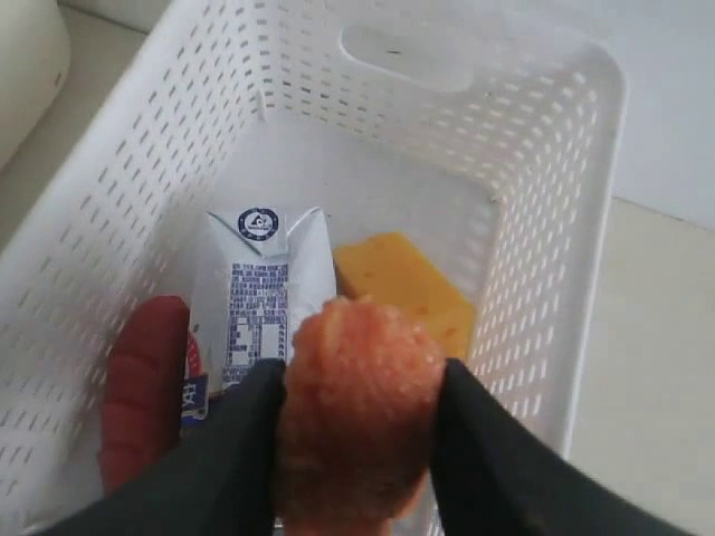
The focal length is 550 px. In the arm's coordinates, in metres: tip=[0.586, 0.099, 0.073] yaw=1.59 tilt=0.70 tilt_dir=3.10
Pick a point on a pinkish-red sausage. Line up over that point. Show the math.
Pinkish-red sausage: pixel (358, 381)
Where the gripper would land: (362, 401)
Offset right in the picture ≈ -0.003 m
Offset up in the picture ≈ 0.002 m
Picture right, in the arm's axes = (cos(yaw), sin(yaw)) = (cos(1.59), sin(1.59)) = (-0.019, 1.000)
Picture up, in the arm's axes = (-sin(yaw), cos(yaw)) = (-1.000, -0.019)
Move = offset right × picture right + offset up × picture up = -0.003 × (-0.019, 1.000) + 0.002 × (-1.000, -0.019) = (-0.002, -0.003) m
Target = tip + move = (0.586, 0.099) + (-0.002, -0.003) = (0.584, 0.096) m
Distance to move = √((-0.002)² + (-0.003)²) = 0.004 m
Lined up before the move (within 0.02 m)? 0.004 < 0.02, so yes
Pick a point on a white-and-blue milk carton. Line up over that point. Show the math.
White-and-blue milk carton: pixel (258, 290)
Where the gripper would land: (362, 401)
Offset right in the picture ≈ -0.029 m
Offset up in the picture ≈ 0.038 m
Picture right, in the arm's axes = (cos(yaw), sin(yaw)) = (cos(1.59), sin(1.59)) = (-0.019, 1.000)
Picture up, in the arm's axes = (-sin(yaw), cos(yaw)) = (-1.000, -0.019)
Move = offset right × picture right + offset up × picture up = -0.029 × (-0.019, 1.000) + 0.038 × (-1.000, -0.019) = (-0.037, -0.030) m
Target = tip + move = (0.586, 0.099) + (-0.037, -0.030) = (0.549, 0.069) m
Distance to move = √((-0.037)² + (-0.030)²) = 0.048 m
Lined up before the move (within 0.02 m)? 0.048 ≥ 0.02, so no
